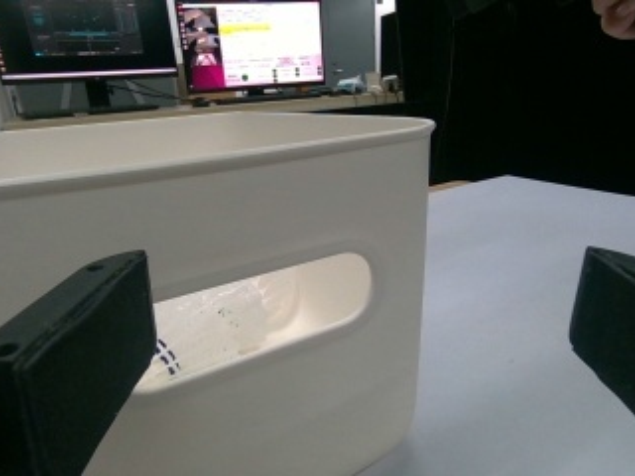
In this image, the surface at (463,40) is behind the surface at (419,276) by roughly 1.269 m.
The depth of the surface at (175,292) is 0.117 m.
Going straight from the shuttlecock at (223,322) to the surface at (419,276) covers 0.179 m.
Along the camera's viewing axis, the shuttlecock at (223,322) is 0.307 m out.
